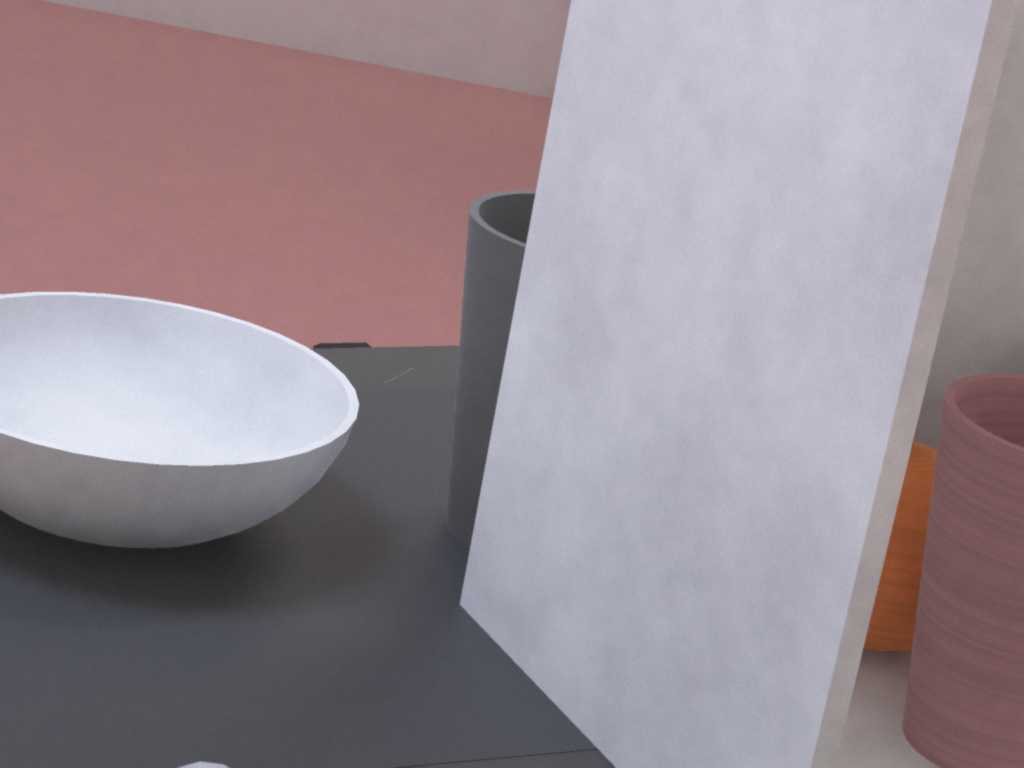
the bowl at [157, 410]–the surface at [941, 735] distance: 29.5 centimeters.
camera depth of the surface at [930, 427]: 93.9 centimeters.
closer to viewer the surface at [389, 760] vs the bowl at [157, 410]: The surface at [389, 760].
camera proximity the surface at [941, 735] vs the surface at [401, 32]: The surface at [941, 735].
